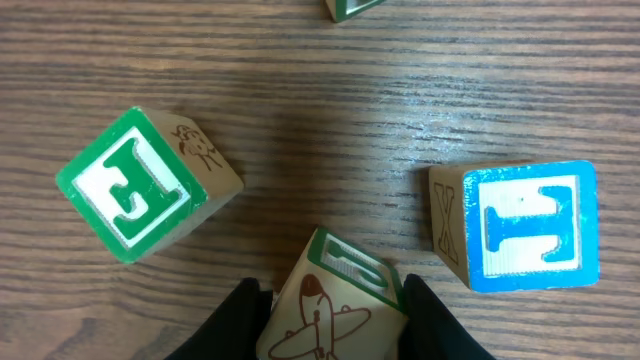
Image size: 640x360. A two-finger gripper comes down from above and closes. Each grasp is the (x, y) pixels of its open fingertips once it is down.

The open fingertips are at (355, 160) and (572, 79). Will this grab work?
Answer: No

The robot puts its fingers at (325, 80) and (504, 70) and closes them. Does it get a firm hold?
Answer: No

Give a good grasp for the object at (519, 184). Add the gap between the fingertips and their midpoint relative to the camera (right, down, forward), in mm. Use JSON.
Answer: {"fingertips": [[351, 197], [624, 255]], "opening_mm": 84, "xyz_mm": [50, 14, 99]}

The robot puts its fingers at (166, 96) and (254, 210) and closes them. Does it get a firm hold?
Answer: Yes

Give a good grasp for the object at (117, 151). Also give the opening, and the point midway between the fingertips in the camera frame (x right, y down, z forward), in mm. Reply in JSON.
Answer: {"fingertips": [[130, 75], [252, 263]], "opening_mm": 72, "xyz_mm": [-42, -3, 104]}

